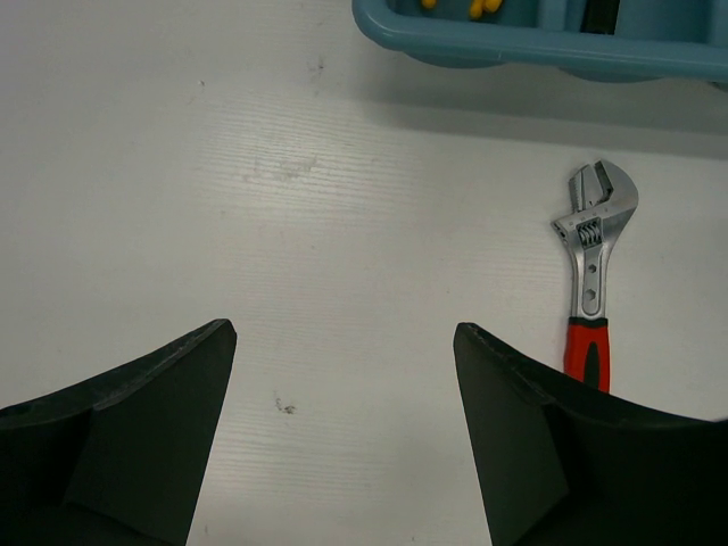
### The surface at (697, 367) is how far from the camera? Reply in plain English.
Roughly 14.0 in.

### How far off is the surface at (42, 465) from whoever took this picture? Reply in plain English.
It's roughly 2.4 in from the lens.

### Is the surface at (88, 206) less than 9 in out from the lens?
No

